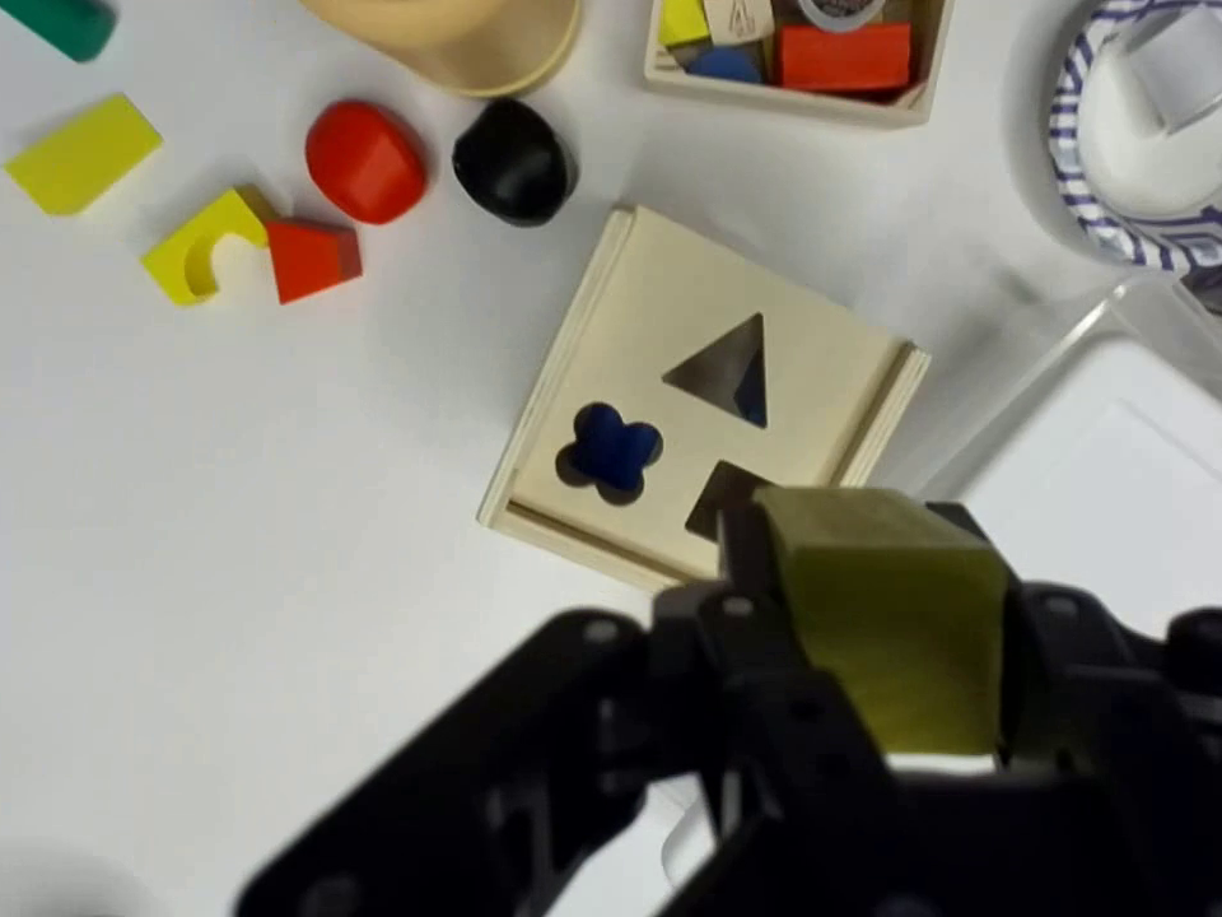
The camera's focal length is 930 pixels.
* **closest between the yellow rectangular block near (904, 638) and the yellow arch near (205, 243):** yellow rectangular block
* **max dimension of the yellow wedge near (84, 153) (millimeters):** 67
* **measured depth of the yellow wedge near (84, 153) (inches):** 17.9
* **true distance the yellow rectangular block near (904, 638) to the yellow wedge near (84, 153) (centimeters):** 48.6
